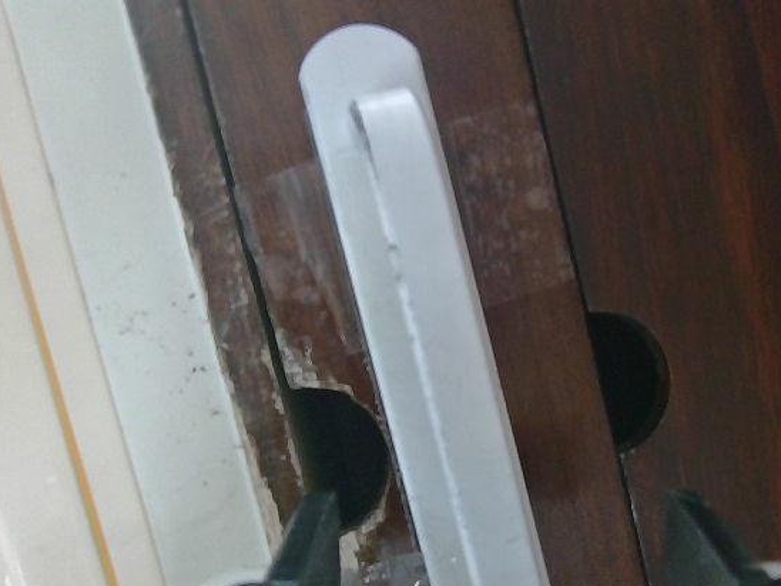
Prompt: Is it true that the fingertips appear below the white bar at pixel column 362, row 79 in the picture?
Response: Yes

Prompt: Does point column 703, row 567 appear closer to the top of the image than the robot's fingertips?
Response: No

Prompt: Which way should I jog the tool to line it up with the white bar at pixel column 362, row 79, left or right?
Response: Left

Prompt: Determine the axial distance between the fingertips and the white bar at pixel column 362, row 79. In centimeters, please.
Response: ~1.6 centimeters

